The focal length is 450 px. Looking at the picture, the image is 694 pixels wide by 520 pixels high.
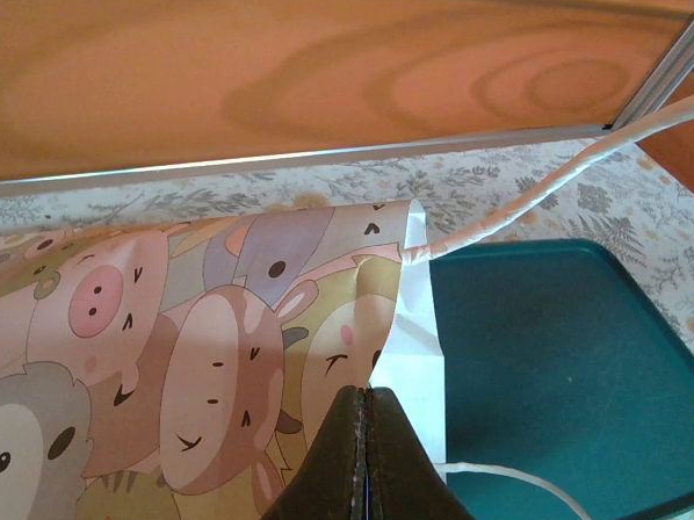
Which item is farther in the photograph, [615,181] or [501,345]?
[615,181]

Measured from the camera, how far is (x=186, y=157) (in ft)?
1.628

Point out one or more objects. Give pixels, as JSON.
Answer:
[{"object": "paper bag", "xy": [193, 325]}]

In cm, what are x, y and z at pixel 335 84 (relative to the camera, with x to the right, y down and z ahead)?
(-1.2, -19.8, 50.8)

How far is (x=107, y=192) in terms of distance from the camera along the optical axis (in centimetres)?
42.6

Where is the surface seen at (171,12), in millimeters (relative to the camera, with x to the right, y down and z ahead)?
(-150, -212, 383)

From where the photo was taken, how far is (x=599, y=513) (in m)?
0.332

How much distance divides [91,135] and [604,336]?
53.6cm

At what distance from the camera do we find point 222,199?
45.4cm

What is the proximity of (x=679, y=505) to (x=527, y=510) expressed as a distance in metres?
0.135

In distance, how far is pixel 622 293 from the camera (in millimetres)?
488

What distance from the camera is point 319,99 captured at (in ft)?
1.684

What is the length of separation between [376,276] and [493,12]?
519mm

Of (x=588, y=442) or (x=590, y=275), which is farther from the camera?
(x=590, y=275)

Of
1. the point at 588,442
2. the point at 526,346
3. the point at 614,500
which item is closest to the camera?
the point at 614,500

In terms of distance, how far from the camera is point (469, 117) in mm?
643

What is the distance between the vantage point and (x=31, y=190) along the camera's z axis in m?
0.408

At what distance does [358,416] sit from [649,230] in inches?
25.71
